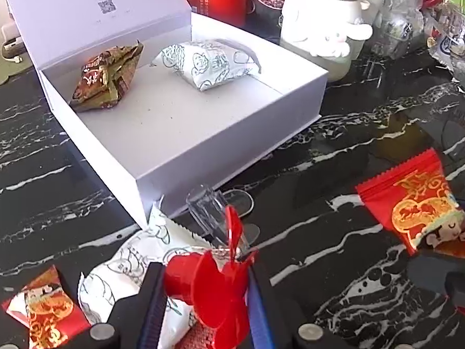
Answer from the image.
**Question:** real length of the white patterned packet at 209,64?
A: 2.0 cm
B: 4.2 cm
C: 9.1 cm
D: 19.6 cm
**Answer:** C

